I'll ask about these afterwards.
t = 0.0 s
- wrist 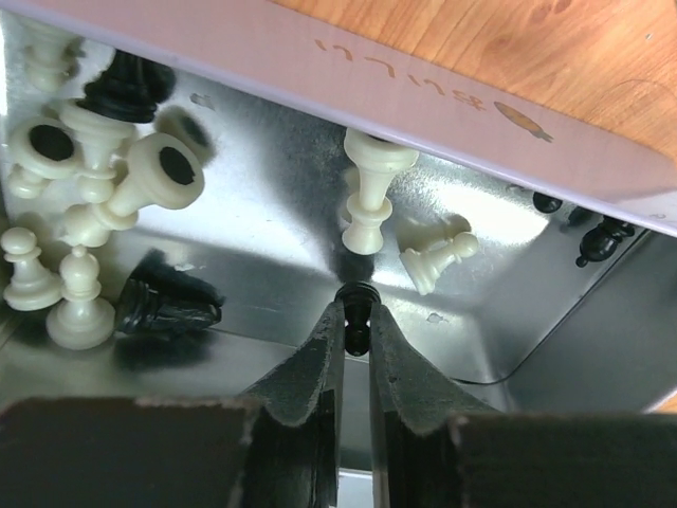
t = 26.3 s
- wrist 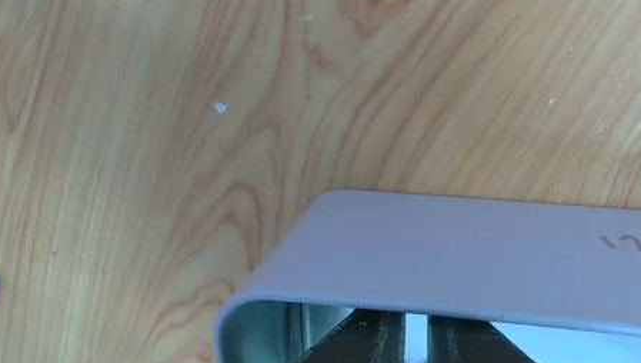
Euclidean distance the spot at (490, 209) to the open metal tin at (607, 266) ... 33 millimeters
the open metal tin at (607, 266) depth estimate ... 108 millimeters
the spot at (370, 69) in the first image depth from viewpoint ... 94 millimeters
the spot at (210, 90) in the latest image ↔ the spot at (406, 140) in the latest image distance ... 48 millimeters
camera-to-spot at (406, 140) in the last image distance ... 143 millimeters
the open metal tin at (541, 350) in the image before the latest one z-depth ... 179 millimeters
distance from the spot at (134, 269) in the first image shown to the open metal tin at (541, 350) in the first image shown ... 155 millimeters
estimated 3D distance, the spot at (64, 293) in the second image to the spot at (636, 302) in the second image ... 156 millimeters
